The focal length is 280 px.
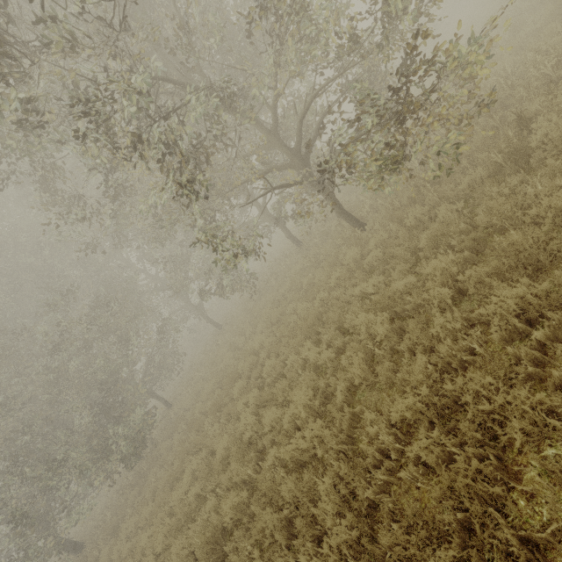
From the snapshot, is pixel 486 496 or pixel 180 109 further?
pixel 180 109

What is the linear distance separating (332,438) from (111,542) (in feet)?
38.4

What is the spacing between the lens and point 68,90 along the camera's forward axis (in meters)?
4.93

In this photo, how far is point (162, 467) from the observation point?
12.4 metres

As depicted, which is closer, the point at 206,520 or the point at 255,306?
the point at 206,520

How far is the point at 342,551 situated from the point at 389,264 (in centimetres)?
563

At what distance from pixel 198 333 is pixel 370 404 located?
2555 centimetres

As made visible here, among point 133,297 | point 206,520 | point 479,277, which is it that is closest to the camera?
point 479,277

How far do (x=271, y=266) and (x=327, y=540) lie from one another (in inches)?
646

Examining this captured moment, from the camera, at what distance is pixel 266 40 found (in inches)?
441

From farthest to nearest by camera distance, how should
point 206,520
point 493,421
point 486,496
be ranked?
point 206,520 → point 493,421 → point 486,496

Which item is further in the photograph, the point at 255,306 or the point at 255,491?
the point at 255,306

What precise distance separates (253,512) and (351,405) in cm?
290

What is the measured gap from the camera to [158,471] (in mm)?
12320

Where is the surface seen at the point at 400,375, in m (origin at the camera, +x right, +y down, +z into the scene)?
(1.92, 1.51, 4.51)

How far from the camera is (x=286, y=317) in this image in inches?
411

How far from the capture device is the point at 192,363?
22047 mm

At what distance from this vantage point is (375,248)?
835 cm

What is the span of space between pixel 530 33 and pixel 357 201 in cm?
723

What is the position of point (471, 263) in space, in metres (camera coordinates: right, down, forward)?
(3.49, -0.31, 5.15)

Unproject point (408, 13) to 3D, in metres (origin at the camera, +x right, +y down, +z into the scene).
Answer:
(2.47, -5.18, 5.44)

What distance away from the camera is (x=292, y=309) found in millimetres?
10875

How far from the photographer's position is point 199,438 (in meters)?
9.49
